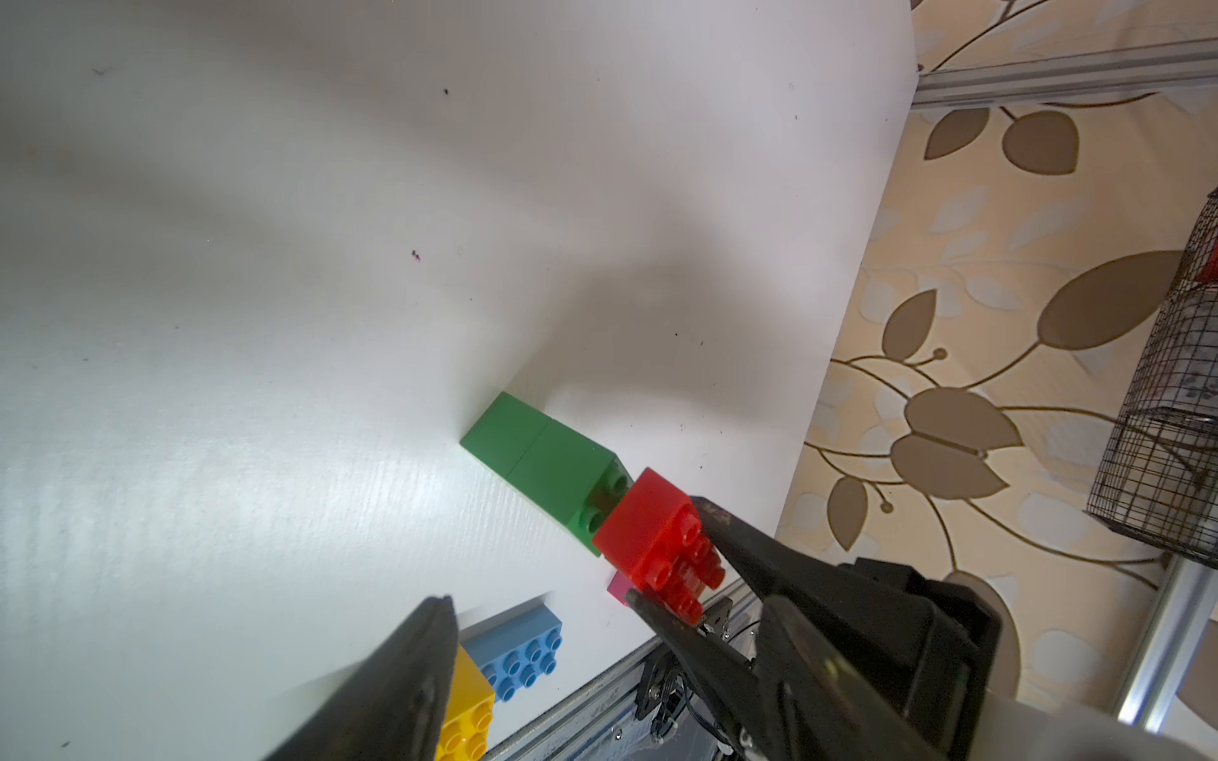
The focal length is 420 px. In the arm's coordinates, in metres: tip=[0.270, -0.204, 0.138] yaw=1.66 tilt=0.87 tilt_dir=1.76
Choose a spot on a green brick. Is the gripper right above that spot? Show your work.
Green brick: pixel (564, 471)
Where the gripper would land: (375, 438)
Gap right in the image ≈ 0.044 m
Gap up in the image ≈ -0.011 m
Image right, in the arm's axes = (cos(yaw), sin(yaw)) = (cos(1.66), sin(1.66)) = (-0.089, 0.996)
Image up, in the arm's axes = (-sin(yaw), cos(yaw)) = (-0.996, -0.089)
Move = gap right × image right + gap up × image up = 0.044 × (-0.089, 0.996) + (-0.011) × (-0.996, -0.089) = (0.007, 0.045) m
Target = tip + move = (0.270, -0.204) + (0.007, 0.045) = (0.277, -0.159) m
Length of the move = √(0.007² + 0.045²) = 0.046 m
Lined up (within 0.02 m)? 0.046 ≥ 0.02, so no
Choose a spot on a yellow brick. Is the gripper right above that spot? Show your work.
Yellow brick: pixel (471, 695)
Where the gripper would land: (375, 438)
Gap right in the image ≈ 0.007 m
Gap up in the image ≈ -0.123 m
Image right, in the arm's axes = (cos(yaw), sin(yaw)) = (cos(1.66), sin(1.66)) = (-0.089, 0.996)
Image up, in the arm's axes = (-sin(yaw), cos(yaw)) = (-0.996, -0.089)
Move = gap right × image right + gap up × image up = 0.007 × (-0.089, 0.996) + (-0.123) × (-0.996, -0.089) = (0.122, 0.018) m
Target = tip + move = (0.270, -0.204) + (0.122, 0.018) = (0.392, -0.186) m
Length of the move = √(0.122² + 0.018²) = 0.123 m
Lined up (within 0.02 m)? 0.123 ≥ 0.02, so no
